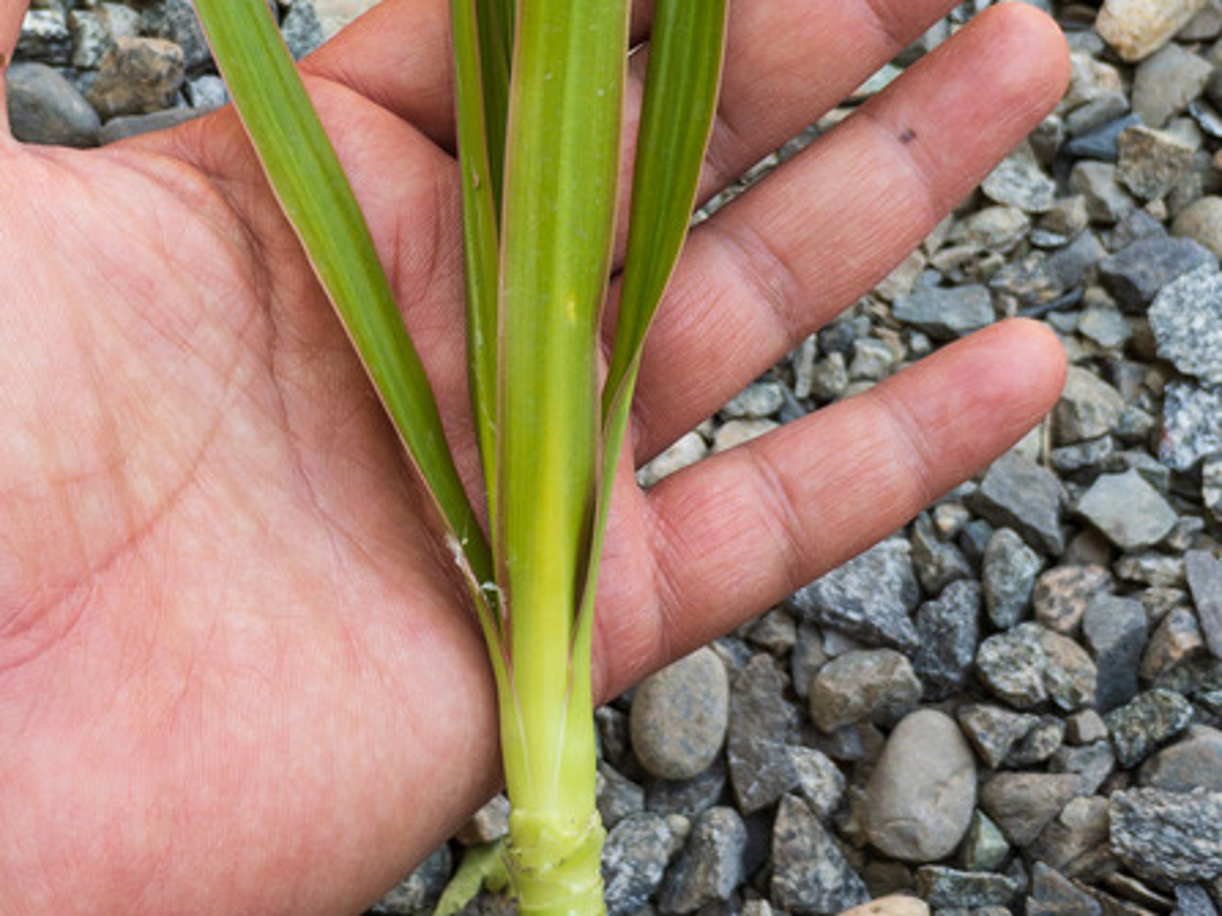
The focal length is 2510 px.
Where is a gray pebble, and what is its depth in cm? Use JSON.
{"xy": [682, 715], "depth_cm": 32.1}
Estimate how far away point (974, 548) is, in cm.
33.9
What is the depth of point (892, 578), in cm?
33.3
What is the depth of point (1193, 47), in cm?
37.3
